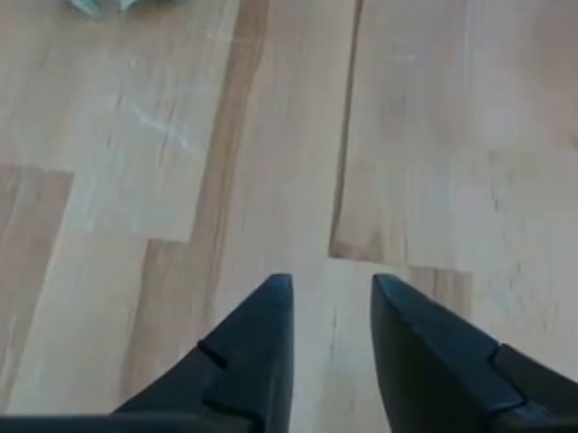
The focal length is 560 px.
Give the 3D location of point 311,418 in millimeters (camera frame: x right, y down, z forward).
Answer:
(6, 56, 156)

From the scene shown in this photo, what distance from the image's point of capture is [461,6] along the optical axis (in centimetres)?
20.4

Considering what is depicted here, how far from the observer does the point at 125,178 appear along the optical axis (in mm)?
186

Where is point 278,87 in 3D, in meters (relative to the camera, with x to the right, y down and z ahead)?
(-0.004, -0.045, 0.196)

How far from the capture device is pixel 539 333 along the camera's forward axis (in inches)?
6.33

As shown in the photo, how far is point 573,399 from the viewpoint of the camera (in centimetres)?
6.0

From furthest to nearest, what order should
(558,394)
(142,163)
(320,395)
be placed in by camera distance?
(142,163), (320,395), (558,394)

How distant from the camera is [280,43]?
20.3cm

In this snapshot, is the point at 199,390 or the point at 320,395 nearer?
the point at 199,390

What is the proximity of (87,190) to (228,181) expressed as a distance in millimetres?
47

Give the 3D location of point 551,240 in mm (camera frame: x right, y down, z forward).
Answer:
(80, 7, 171)

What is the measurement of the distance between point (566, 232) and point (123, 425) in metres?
0.17

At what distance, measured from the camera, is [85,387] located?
16.2 centimetres

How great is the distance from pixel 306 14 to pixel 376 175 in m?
0.07

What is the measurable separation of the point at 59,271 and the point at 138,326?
1.26 inches

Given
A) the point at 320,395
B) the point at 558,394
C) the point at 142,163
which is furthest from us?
the point at 142,163

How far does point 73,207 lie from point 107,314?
0.127ft

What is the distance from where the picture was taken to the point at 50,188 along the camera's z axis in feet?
0.61

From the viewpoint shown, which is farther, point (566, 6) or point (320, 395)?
point (566, 6)

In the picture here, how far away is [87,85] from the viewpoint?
0.658ft

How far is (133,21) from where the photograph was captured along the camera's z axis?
0.21m

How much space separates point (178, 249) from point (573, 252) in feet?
0.40

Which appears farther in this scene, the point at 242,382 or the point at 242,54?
the point at 242,54
